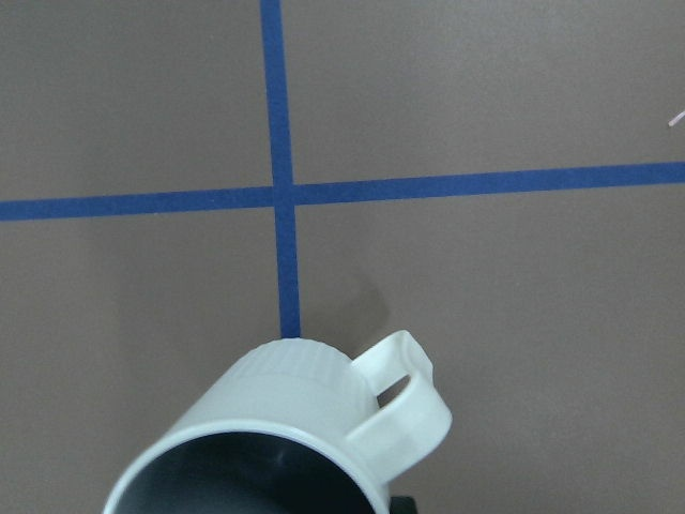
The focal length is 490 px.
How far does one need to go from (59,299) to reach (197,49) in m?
0.141

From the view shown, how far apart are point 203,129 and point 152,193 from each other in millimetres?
40

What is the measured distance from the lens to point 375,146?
0.778ft

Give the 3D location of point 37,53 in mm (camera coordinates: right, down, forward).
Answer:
(-151, -100, 244)

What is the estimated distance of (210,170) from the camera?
0.792ft

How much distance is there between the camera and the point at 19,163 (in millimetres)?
246

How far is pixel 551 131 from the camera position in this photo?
0.233 metres

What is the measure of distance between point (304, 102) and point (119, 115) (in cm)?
9.1

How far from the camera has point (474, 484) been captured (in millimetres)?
239

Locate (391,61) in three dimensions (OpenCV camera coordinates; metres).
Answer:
(0.023, -0.092, 0.236)

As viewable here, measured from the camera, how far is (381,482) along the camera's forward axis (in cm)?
14.4

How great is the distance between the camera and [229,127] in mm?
240

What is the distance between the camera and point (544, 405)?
0.237 meters

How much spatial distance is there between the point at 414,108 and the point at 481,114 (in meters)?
0.031

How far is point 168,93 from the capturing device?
241mm

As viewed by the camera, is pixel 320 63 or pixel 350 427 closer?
pixel 350 427

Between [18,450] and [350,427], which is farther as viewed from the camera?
[18,450]

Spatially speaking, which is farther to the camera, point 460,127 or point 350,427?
point 460,127

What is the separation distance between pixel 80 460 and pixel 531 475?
8.76 inches

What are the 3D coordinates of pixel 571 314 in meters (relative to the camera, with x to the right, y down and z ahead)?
(0.108, 0.028, 0.235)

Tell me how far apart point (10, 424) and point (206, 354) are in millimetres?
107
